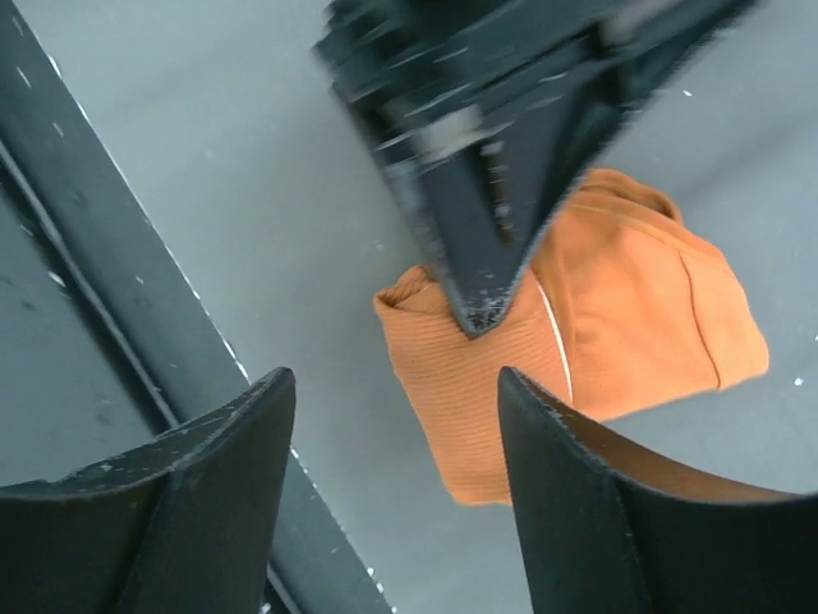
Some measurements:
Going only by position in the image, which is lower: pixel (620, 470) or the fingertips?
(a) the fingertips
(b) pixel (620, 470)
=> (b) pixel (620, 470)
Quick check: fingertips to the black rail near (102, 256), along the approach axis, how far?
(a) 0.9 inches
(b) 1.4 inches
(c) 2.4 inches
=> (c) 2.4 inches
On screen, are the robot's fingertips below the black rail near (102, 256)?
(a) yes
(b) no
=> (a) yes
